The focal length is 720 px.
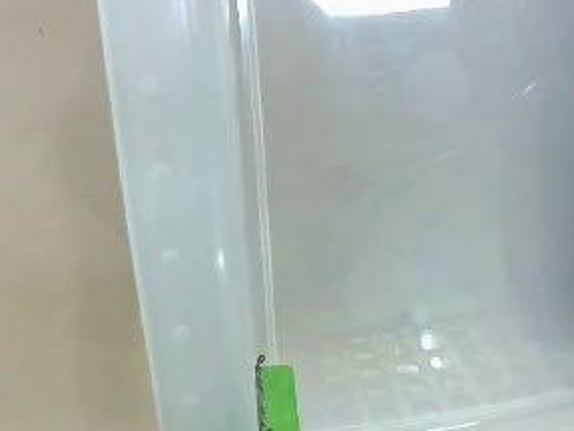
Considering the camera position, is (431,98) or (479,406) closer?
(431,98)

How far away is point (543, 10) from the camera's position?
0.607 ft

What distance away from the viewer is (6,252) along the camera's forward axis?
0.19m

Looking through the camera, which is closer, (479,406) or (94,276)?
(94,276)

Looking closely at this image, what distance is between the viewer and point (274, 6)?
0.574 ft

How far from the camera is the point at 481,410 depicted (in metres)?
0.22

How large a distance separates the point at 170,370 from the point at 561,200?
0.15 m

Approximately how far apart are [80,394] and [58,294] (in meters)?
0.03

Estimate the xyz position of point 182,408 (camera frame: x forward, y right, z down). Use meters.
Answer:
(0.089, -0.013, 0.025)

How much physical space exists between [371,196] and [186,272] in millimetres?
118

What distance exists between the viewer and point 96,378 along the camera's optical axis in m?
0.20

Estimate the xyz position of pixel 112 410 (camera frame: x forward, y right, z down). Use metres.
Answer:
(0.208, -0.052, 0.059)

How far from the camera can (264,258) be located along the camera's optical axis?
0.20 m

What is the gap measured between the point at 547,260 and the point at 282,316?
0.271 ft

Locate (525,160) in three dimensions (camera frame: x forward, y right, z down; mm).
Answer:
(199, 68, -15)

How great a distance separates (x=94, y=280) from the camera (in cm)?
19.2

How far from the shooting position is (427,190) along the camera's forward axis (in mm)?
198

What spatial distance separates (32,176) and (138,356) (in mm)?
60

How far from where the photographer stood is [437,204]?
0.656 feet

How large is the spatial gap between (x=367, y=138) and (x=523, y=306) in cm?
7.6
